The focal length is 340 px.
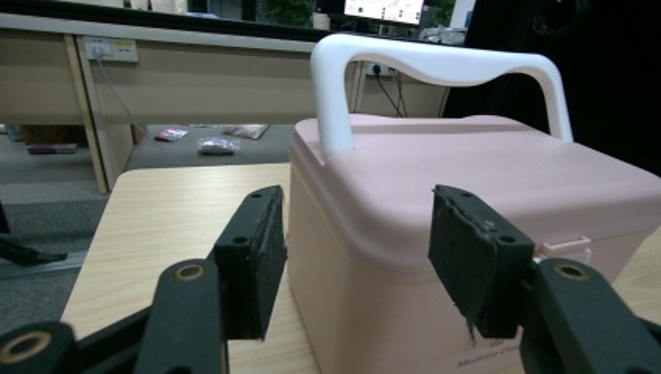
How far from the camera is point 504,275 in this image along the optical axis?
7.1 cm

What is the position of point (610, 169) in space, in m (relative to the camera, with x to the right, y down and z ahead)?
(0.176, -0.012, 0.210)

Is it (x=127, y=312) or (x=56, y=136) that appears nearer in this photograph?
(x=127, y=312)

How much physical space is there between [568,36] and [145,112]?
1626mm

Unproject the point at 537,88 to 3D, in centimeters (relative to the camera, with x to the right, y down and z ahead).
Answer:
(75.6, -36.5, 122.9)

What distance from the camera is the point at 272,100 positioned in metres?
1.59

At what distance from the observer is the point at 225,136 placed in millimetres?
2307

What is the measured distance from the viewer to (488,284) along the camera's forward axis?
0.07 metres

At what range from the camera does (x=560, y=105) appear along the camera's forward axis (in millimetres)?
259

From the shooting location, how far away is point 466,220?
0.271 feet

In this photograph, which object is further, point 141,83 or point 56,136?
point 56,136

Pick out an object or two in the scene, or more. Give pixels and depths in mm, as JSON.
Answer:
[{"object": "box", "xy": [468, 179], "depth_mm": 176}]

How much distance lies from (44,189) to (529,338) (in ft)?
6.35

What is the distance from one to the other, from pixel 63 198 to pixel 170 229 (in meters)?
1.47

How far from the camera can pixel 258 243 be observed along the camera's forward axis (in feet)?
0.25

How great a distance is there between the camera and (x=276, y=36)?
1.03 metres

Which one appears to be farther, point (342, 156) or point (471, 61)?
point (471, 61)

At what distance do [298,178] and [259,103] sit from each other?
4.716 ft
